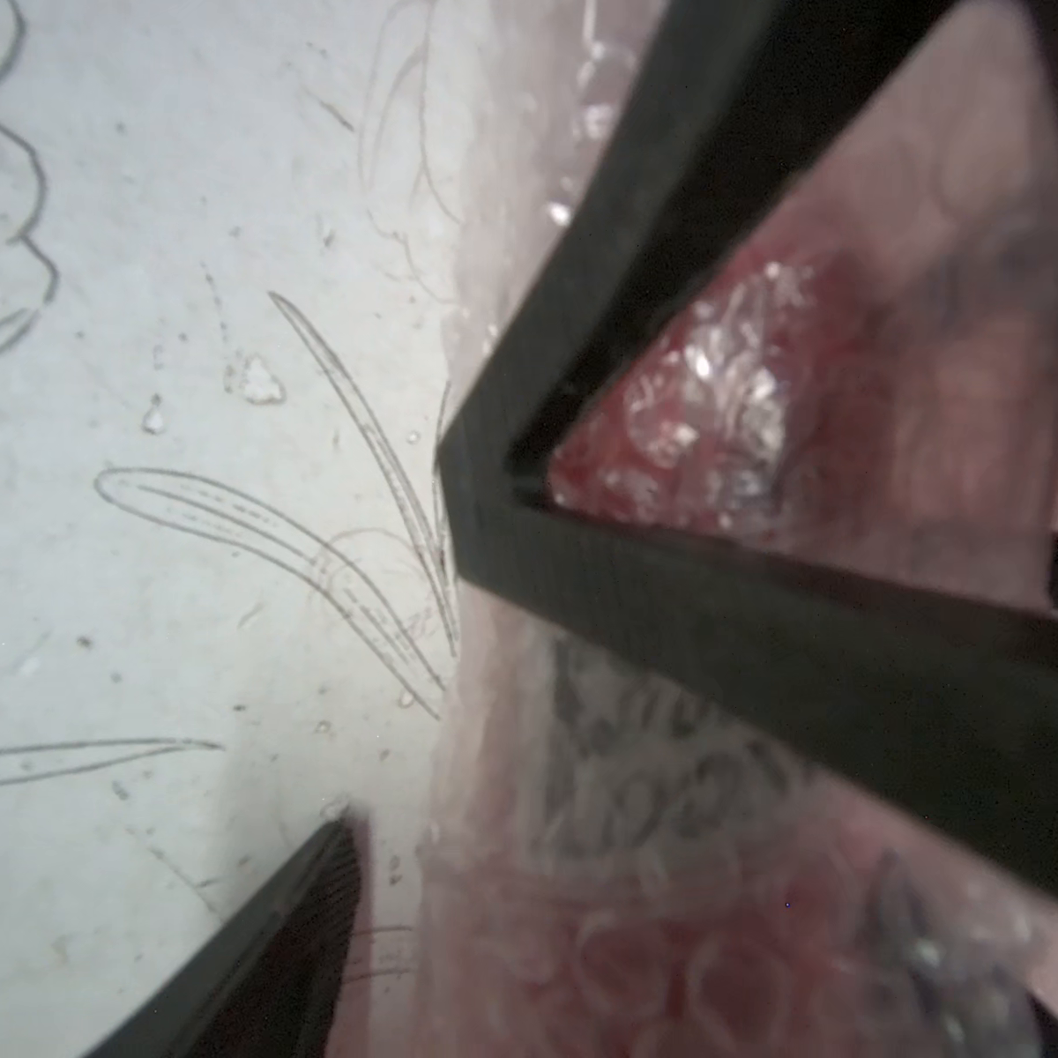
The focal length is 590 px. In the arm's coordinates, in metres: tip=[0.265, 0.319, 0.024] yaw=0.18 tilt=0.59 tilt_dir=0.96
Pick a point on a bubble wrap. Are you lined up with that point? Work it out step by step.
Bubble wrap: at (839, 916)
Going straight down, the gripper lands at: (548, 798)
Gap right in the image ≈ 0.026 m
Gap up in the image ≈ 0.001 m
Image right, in the arm's axes = (cos(yaw), sin(yaw)) = (cos(0.18), sin(0.18)) = (0.984, 0.179)
Image up, in the arm's axes = (-sin(yaw), cos(yaw)) = (-0.179, 0.984)
Move = gap right × image right + gap up × image up = 0.026 × (0.984, 0.179) + 0.001 × (-0.179, 0.984) = (0.025, 0.006) m
Target = tip + move = (0.265, 0.319) + (0.025, 0.006) = (0.290, 0.325) m
Distance to move = √(0.025² + 0.006²) = 0.026 m
Lined up (within 0.02 m)? 0.026 ≥ 0.02, so no
